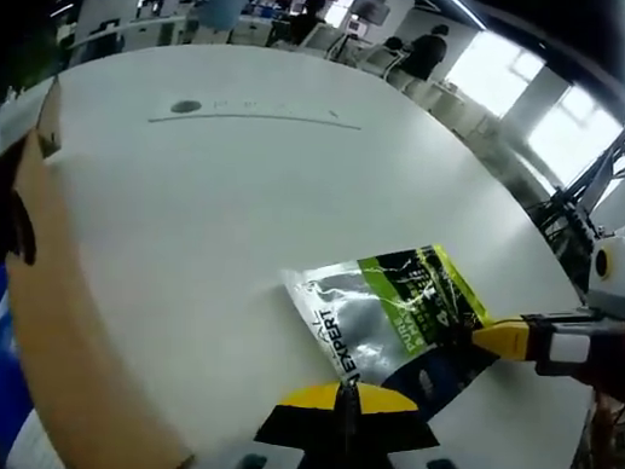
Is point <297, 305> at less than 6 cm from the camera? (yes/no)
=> No.
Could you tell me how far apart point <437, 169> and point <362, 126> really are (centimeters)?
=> 14
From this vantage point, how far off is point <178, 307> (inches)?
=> 5
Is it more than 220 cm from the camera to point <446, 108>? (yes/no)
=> Yes.
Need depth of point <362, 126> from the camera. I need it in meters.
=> 0.37
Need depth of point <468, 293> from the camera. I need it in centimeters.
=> 18
